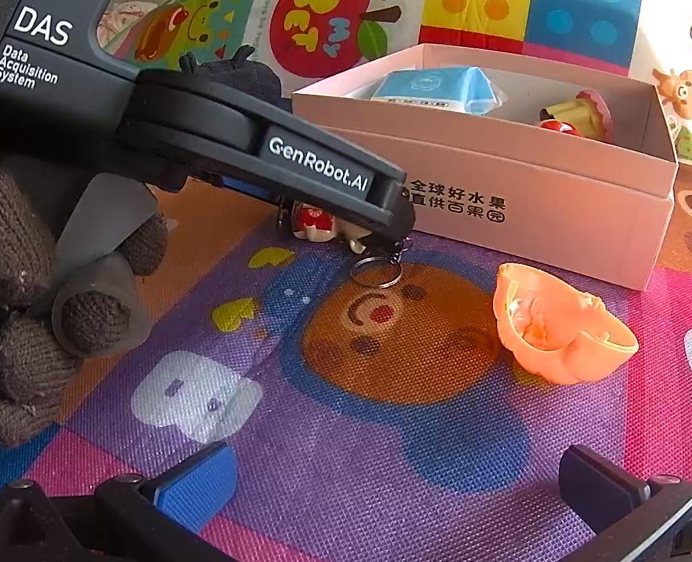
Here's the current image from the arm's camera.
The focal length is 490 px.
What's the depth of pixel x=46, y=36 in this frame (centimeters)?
9.2 cm

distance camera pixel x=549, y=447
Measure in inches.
5.8 in

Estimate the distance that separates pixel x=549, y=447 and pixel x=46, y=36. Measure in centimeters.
19.1 cm

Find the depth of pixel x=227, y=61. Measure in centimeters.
36.8 cm

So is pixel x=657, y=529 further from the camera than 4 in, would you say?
no

